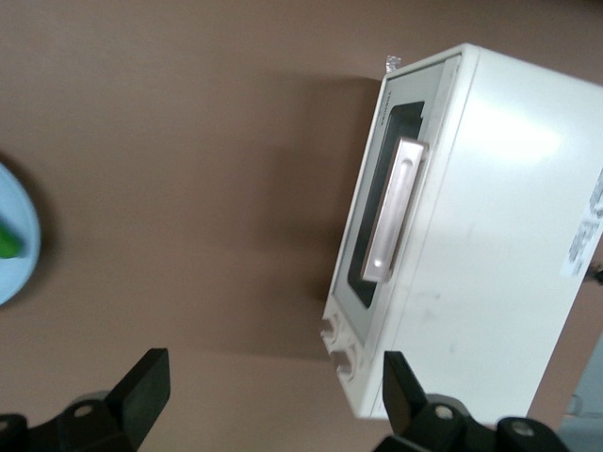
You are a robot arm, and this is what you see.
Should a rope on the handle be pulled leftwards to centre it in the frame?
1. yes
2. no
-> 1. yes
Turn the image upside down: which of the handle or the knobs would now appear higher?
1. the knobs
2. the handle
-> 1. the knobs
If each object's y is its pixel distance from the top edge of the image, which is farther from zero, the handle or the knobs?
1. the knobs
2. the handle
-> 1. the knobs
